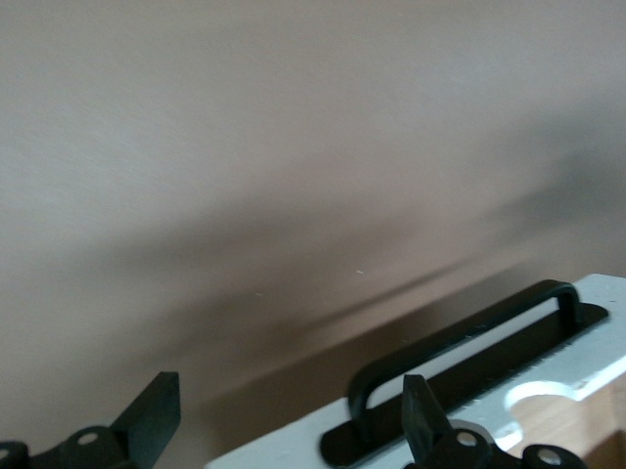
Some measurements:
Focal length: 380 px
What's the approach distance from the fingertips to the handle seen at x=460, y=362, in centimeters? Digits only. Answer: 7.7
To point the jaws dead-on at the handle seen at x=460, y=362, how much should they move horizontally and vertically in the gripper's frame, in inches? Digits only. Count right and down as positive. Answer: (4.1, 0.9)
